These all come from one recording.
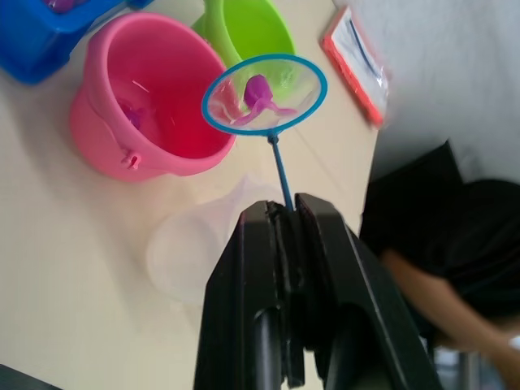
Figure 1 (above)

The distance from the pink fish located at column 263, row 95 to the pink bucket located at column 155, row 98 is 122 millimetres.
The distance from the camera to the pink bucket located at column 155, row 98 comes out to 273 millimetres.
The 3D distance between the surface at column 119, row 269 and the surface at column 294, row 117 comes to 180 millimetres.
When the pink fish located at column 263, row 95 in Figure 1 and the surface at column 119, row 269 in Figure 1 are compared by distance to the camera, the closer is the pink fish located at column 263, row 95 in Figure 1.
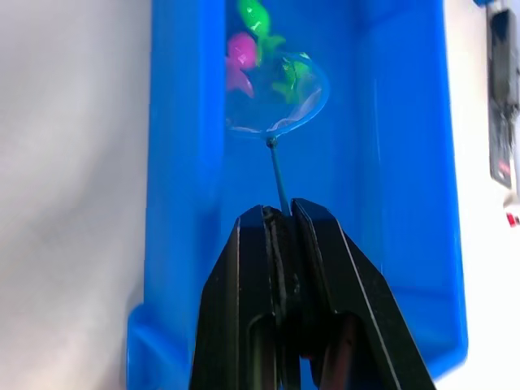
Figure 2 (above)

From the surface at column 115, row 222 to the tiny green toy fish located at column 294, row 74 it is 127 millimetres.
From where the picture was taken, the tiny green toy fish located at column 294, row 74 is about 181 millimetres away.
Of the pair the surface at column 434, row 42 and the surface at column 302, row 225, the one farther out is the surface at column 434, row 42.
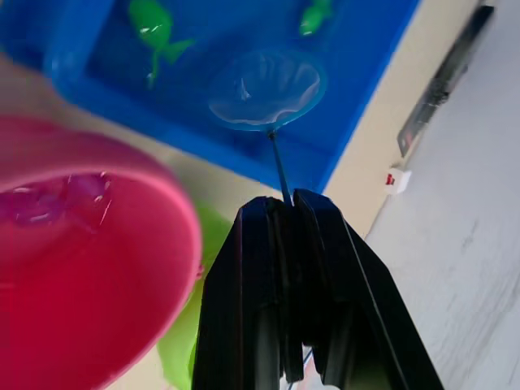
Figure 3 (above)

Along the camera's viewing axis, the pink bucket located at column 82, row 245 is 175 millimetres out.
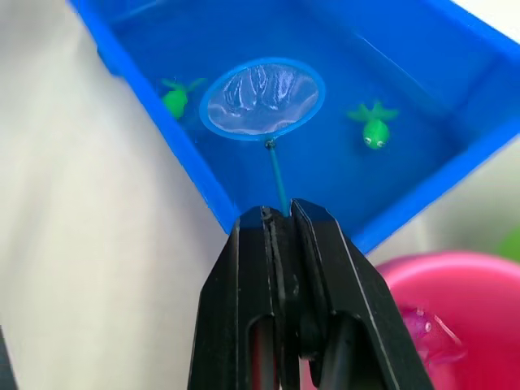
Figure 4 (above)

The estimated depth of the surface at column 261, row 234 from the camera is 71 millimetres.
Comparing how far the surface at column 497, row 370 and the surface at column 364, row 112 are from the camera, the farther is the surface at column 364, row 112.
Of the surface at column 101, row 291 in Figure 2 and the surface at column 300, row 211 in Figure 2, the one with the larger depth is the surface at column 101, row 291 in Figure 2.
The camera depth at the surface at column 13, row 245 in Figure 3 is 158 millimetres.
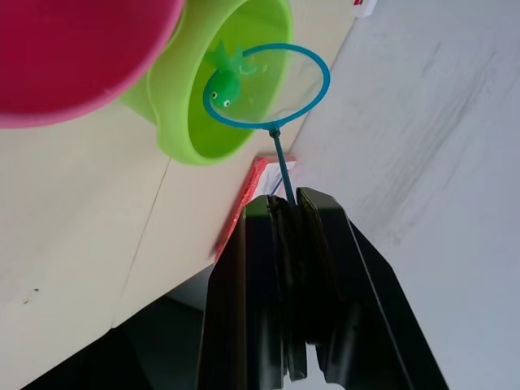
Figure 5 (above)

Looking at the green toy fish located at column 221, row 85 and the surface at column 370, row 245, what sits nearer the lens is the surface at column 370, row 245.
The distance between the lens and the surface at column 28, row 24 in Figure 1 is 191 millimetres.
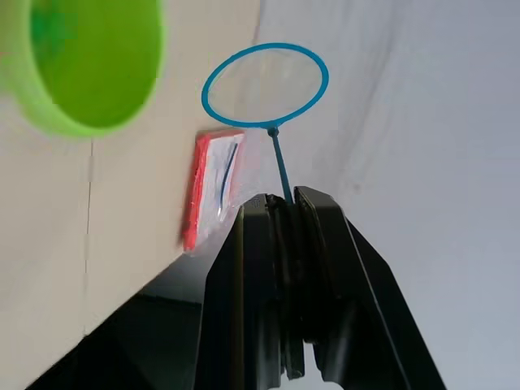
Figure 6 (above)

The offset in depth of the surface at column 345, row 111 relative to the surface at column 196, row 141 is 153 millimetres.
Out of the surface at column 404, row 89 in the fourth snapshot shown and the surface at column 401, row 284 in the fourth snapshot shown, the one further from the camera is the surface at column 404, row 89 in the fourth snapshot shown.
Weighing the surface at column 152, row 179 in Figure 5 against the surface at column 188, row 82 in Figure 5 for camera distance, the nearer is the surface at column 188, row 82 in Figure 5.
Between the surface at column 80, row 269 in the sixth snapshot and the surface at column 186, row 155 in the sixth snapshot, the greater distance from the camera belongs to the surface at column 186, row 155 in the sixth snapshot.
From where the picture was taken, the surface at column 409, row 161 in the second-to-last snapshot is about 622 millimetres away.
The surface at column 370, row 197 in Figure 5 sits 665 millimetres from the camera.
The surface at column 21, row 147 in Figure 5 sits 198 millimetres from the camera.
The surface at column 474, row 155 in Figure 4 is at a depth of 149 millimetres.
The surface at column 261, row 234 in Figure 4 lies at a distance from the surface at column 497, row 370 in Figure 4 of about 157 millimetres.
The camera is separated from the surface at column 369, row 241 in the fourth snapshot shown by 138 millimetres.
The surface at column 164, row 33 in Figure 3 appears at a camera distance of 166 millimetres.
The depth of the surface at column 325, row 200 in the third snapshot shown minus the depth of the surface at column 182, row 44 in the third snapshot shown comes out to -101 millimetres.
